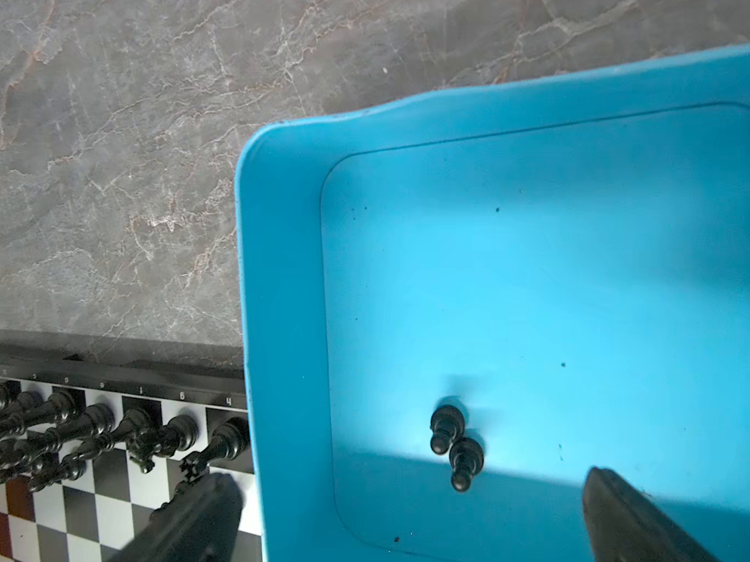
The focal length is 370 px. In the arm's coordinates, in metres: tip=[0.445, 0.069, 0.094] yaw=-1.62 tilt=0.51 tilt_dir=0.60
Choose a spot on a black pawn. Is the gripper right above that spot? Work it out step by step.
Black pawn: pixel (448, 421)
Going straight down, the gripper lands at: (461, 385)
Gap right in the image ≈ -0.005 m
Gap up in the image ≈ -0.013 m
Image right, in the arm's axes = (cos(yaw), sin(yaw)) = (cos(-1.62), sin(-1.62)) = (-0.049, -0.999)
Image up, in the arm's axes = (-sin(yaw), cos(yaw)) = (0.999, -0.049)
Move = gap right * image right + gap up * image up = -0.005 * (-0.049, -0.999) + (-0.013) * (0.999, -0.049) = (-0.013, 0.006) m
Target = tip + move = (0.445, 0.069) + (-0.013, 0.006) = (0.432, 0.075) m
Length of the move = sqrt((-0.013)^2 + 0.006^2) = 0.014 m
Lined up (within 0.02 m)? 0.014 < 0.02, so yes
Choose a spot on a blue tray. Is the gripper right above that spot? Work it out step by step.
Blue tray: pixel (635, 257)
Going straight down, the gripper lands at: (461, 385)
Gap right in the image ≈ 0.067 m
Gap up in the image ≈ 0.054 m
Image right, in the arm's axes = (cos(yaw), sin(yaw)) = (cos(-1.62), sin(-1.62)) = (-0.049, -0.999)
Image up, in the arm's axes = (-sin(yaw), cos(yaw)) = (0.999, -0.049)
Move = gap right * image right + gap up * image up = 0.067 * (-0.049, -0.999) + 0.054 * (0.999, -0.049) = (0.051, -0.070) m
Target = tip + move = (0.445, 0.069) + (0.051, -0.070) = (0.496, -0.001) m
Length of the move = sqrt(0.051^2 + (-0.070)^2) = 0.087 m
Lined up (within 0.02 m)? 0.087 >= 0.02, so no
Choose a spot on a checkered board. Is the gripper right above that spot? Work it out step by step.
Checkered board: pixel (50, 533)
Going straight down, the gripper lands at: (461, 385)
Gap right in the image ≈ -0.279 m
Gap up in the image ≈ -0.121 m
Image right, in the arm's axes = (cos(yaw), sin(yaw)) = (cos(-1.62), sin(-1.62)) = (-0.049, -0.999)
Image up, in the arm's axes = (-sin(yaw), cos(yaw)) = (0.999, -0.049)
Move = gap right * image right + gap up * image up = -0.279 * (-0.049, -0.999) + (-0.121) * (0.999, -0.049) = (-0.107, 0.285) m
Target = tip + move = (0.445, 0.069) + (-0.107, 0.285) = (0.338, 0.354) m
Length of the move = sqrt((-0.107)^2 + 0.285^2) = 0.304 m
Lined up (within 0.02 m)? 0.304 >= 0.02, so no
